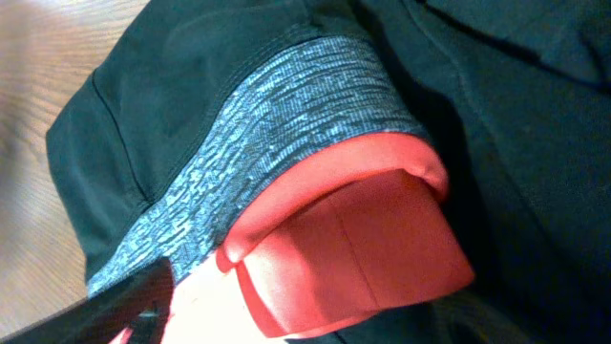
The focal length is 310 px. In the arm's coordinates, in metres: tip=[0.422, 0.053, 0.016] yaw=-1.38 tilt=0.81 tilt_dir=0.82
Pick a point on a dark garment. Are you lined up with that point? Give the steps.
Dark garment: pixel (501, 85)
Going straight down, the gripper lands at: (302, 284)
Error right in the image ≈ 0.059 m
Error up in the image ≈ 0.062 m
Image right, in the arm's axes = (cos(yaw), sin(yaw)) = (cos(-1.38), sin(-1.38)) = (0.190, -0.982)
Image up, in the arm's axes = (-sin(yaw), cos(yaw)) = (0.982, 0.190)
Move = error right * image right + error up * image up = 0.059 * (0.190, -0.982) + 0.062 * (0.982, 0.190) = (0.072, -0.046) m
Target = tip + move = (0.422, 0.053) + (0.072, -0.046) = (0.494, 0.007) m
Distance to move = sqrt(0.072^2 + (-0.046)^2) = 0.085 m
Lined up (within 0.02 m)? 0.085 >= 0.02, so no
